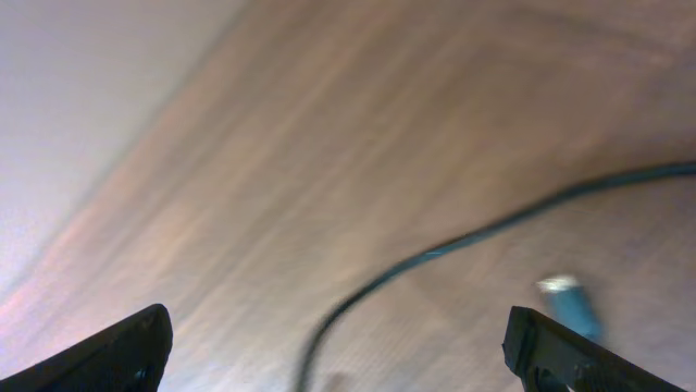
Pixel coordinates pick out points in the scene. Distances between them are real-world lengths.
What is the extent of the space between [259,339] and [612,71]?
0.26m

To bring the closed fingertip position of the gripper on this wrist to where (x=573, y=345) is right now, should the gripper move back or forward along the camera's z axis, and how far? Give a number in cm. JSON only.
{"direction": "back", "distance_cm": 2.3}

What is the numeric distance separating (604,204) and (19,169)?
1.680ft

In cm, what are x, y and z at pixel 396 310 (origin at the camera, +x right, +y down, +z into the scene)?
(2.9, 6.4, 19.5)

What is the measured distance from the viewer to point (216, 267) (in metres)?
0.27

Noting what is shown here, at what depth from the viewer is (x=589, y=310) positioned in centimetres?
15.7

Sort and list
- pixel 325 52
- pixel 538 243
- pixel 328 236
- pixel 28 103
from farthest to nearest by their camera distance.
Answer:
pixel 28 103 > pixel 325 52 > pixel 328 236 > pixel 538 243

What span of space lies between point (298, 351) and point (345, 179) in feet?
0.37

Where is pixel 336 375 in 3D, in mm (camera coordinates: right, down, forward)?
(-4, 100, 196)

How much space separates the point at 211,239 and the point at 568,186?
244 mm

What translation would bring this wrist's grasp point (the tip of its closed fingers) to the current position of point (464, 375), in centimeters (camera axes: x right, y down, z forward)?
(5.8, 5.2, 7.4)

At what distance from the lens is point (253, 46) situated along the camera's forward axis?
0.35 meters

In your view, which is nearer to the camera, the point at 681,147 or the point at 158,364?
the point at 158,364

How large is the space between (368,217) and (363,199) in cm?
1.3

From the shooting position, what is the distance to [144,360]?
0.08 meters

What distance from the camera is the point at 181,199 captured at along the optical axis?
31.4cm

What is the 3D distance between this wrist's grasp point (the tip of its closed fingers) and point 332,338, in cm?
12.1

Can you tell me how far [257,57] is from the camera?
13.42 inches

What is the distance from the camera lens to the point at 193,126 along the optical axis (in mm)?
346

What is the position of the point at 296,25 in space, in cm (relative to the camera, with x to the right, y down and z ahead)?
(-4.6, -16.1, 33.2)

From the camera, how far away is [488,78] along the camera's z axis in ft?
0.73

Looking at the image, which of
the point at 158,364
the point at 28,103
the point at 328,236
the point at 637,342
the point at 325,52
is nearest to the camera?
the point at 158,364

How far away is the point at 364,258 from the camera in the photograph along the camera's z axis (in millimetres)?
214

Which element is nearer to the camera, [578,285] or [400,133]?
[578,285]

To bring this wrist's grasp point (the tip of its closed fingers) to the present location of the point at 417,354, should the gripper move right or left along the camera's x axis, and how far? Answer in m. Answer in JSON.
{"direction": "right", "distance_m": 0.038}

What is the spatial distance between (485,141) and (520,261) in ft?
0.24

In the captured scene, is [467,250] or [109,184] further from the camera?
[109,184]
